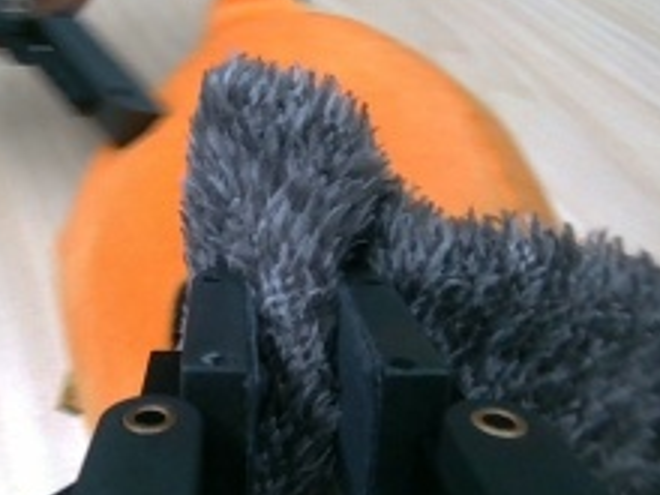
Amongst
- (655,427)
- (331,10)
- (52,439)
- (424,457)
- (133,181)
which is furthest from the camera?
(331,10)

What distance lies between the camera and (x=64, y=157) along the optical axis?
283mm

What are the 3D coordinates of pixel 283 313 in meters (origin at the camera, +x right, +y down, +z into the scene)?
(-0.007, 0.009, 0.090)

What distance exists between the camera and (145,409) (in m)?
0.064

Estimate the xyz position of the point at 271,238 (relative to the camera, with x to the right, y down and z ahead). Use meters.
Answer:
(-0.009, -0.001, 0.094)

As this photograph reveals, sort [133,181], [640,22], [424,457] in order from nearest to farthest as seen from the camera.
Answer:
[424,457] → [133,181] → [640,22]

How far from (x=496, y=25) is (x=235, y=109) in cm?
24.2

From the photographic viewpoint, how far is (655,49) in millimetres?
293

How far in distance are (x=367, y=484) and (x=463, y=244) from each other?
0.041 metres

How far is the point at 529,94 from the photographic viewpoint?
0.930 feet

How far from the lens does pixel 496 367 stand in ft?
0.324

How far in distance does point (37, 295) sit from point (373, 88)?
0.160 meters

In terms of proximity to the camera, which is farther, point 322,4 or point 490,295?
point 322,4

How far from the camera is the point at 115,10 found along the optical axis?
0.352 meters

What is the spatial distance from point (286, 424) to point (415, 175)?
62 millimetres

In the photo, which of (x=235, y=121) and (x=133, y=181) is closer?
(x=235, y=121)

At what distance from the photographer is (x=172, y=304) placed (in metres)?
0.116

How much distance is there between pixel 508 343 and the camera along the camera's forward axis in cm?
9.9

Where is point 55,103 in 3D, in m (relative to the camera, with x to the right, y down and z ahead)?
(-0.135, -0.072, 0.307)

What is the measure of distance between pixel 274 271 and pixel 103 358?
4.3cm

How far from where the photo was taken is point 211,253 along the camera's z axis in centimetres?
9.8

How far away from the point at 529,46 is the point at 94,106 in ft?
0.683
